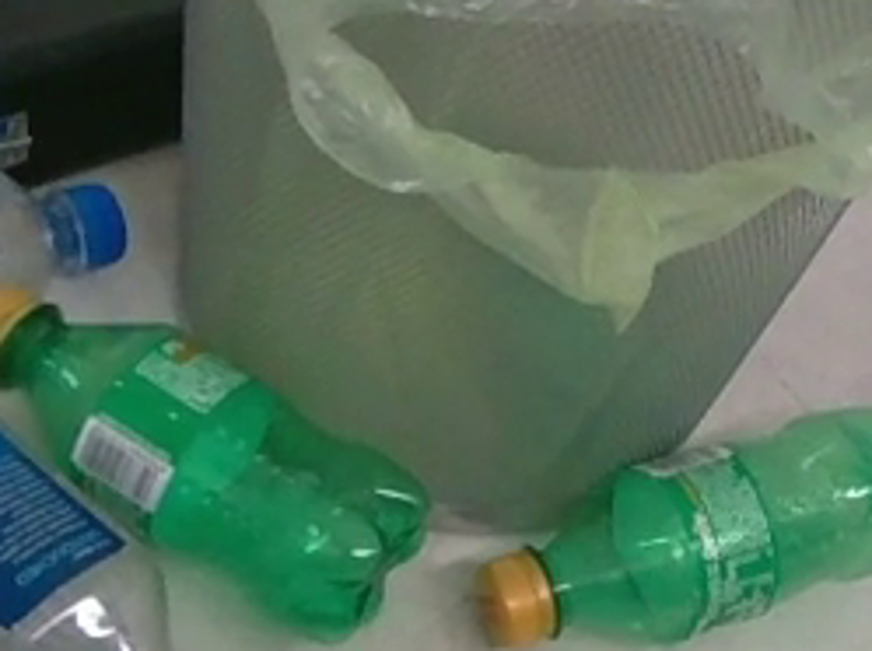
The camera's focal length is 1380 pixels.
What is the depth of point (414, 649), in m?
0.453
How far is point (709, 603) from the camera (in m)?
0.450
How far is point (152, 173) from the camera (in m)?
0.551
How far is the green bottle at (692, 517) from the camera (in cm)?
45.7
